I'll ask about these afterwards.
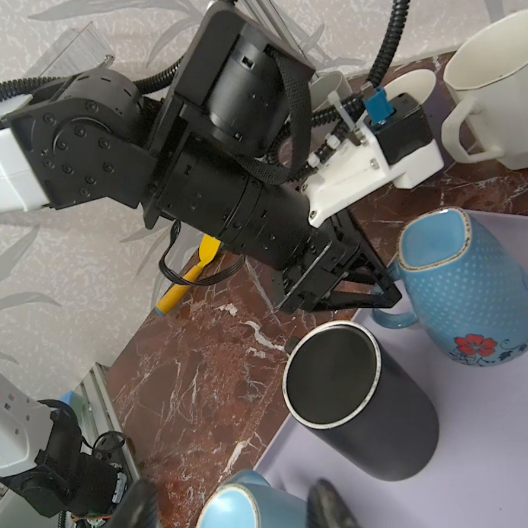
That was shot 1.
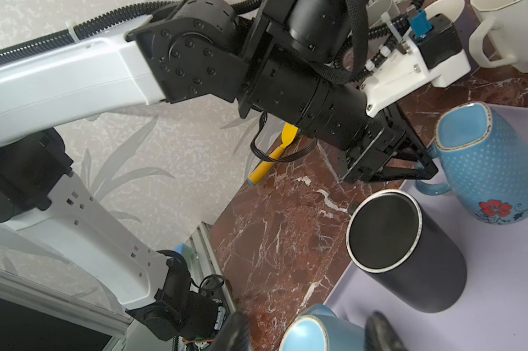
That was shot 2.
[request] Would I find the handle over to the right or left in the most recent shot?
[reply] right
